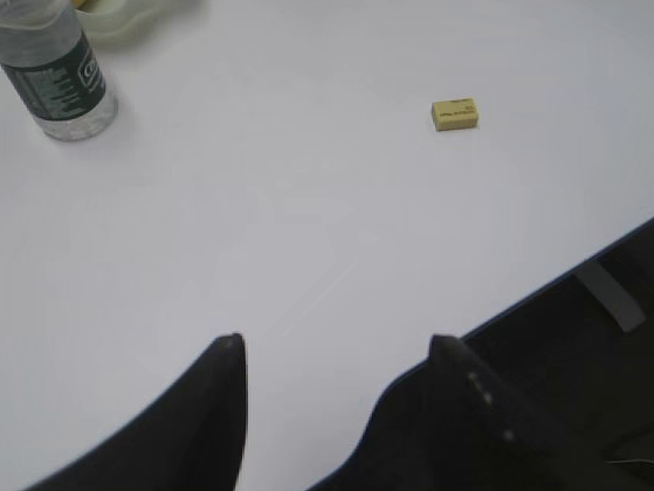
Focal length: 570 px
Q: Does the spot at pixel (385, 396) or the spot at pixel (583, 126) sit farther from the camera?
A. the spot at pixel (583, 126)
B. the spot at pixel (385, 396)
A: A.
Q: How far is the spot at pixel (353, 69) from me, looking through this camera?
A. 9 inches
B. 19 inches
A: B.
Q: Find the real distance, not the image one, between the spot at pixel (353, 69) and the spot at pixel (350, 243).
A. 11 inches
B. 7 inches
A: B.
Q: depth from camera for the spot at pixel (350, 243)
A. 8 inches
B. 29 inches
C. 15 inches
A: C.
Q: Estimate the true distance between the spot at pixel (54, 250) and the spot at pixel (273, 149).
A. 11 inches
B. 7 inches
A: B.
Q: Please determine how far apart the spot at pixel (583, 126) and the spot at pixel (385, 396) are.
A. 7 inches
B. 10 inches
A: B.
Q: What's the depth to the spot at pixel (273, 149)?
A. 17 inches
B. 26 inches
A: A.
